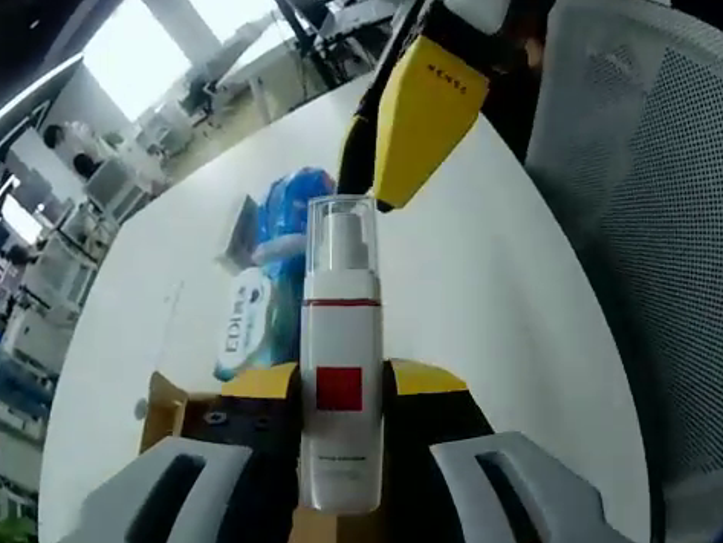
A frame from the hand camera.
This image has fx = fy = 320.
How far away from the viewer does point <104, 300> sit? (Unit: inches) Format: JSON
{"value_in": 26.7}
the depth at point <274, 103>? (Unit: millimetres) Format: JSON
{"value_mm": 2279}
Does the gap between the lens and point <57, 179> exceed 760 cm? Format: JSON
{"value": false}
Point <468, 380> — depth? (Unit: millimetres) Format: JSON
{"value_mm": 248}
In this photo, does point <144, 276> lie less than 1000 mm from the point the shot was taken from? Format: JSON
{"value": true}
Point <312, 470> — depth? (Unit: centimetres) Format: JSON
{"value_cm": 9.4}
